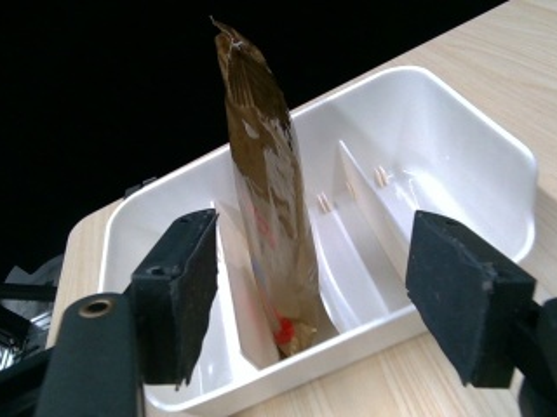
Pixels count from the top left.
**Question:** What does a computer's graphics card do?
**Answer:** A graphics card processes and renders images for display on a screen.

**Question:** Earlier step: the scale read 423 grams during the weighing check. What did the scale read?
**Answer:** The scale read 423 grams.

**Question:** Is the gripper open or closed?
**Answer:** It is open.

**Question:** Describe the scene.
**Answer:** A white plastic container with dividers sits on a light wooden surface. A tall, shiny brown package stands upright inside it, with dark gripper fingers on either side. The background beyond the table is black.

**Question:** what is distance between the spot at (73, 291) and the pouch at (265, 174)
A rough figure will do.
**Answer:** 12 inches.

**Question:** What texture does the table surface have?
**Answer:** The table surface has a light wood-grain texture.

